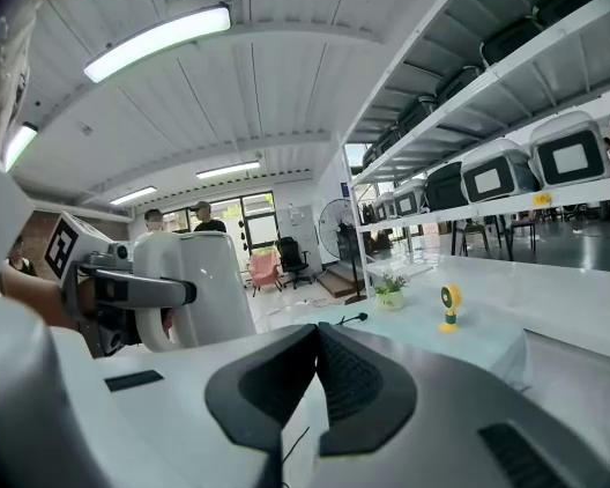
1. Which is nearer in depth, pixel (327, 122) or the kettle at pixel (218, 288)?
the kettle at pixel (218, 288)
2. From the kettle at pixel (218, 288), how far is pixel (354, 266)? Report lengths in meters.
2.191 meters
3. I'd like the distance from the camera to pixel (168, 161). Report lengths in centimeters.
259.4 centimeters
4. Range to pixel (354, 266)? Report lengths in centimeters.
229.1 centimeters
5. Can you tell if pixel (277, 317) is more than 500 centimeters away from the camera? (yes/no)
no
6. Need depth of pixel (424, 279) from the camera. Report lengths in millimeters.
887 millimeters
